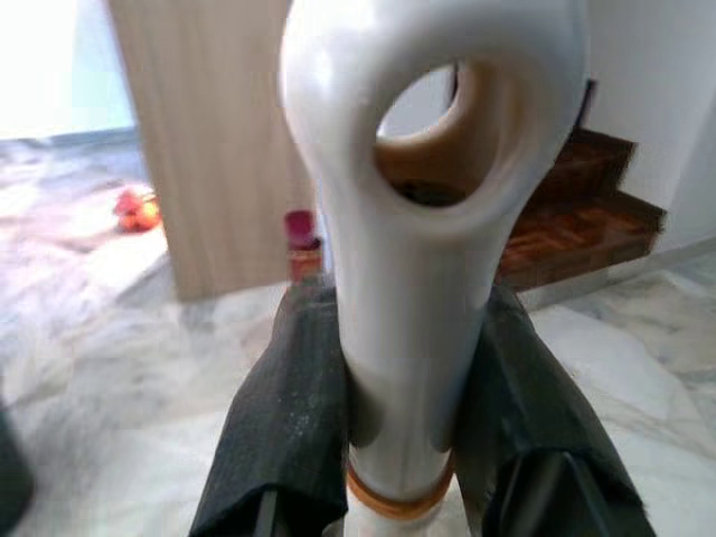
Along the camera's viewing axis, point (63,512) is 87 centimetres out.
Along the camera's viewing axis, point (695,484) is 90 centimetres out.
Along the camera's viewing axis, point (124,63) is 101 centimetres out.
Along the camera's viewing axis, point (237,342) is 124 centimetres out.
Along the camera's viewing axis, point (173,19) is 100 centimetres out.
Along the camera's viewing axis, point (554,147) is 7 centimetres out.
